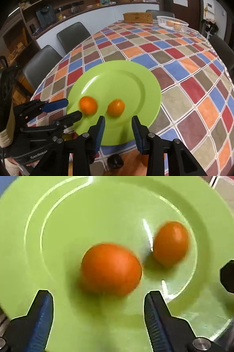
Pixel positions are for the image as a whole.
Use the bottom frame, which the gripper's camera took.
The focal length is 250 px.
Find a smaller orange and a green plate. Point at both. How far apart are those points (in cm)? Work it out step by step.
Smaller orange: pixel (170, 242), depth ≈ 18.0 cm
Green plate: pixel (60, 210), depth ≈ 22.3 cm
Gap in the image plane ≈ 9.2 cm
Depth gap = 22.3 - 18.0 = 4.3 cm
Distance = √(gap in the image plane² + depth gap²) = √(9.2² + 4.3²) = 10.2 cm
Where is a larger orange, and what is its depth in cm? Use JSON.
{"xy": [110, 268], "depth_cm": 15.2}
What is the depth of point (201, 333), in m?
0.151
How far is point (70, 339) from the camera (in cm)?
14.7
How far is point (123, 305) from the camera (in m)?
0.176
